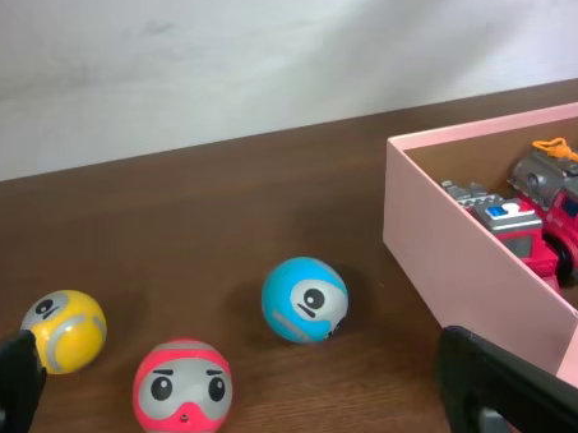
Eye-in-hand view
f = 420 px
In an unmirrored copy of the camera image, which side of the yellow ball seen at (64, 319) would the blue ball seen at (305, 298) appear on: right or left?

right

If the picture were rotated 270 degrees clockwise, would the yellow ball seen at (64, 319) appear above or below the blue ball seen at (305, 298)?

below

